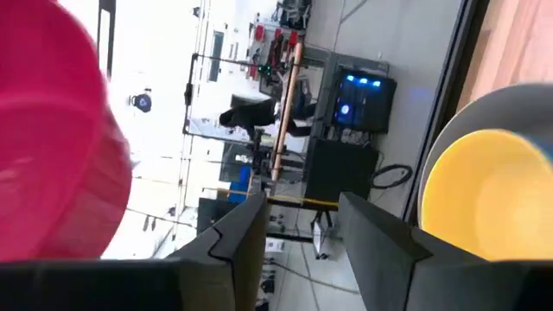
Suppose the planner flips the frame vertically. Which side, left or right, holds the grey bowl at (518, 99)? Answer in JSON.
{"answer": "right"}
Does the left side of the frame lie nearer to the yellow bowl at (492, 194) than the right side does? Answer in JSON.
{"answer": "no"}
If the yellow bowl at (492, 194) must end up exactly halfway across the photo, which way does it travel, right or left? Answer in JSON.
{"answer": "left"}
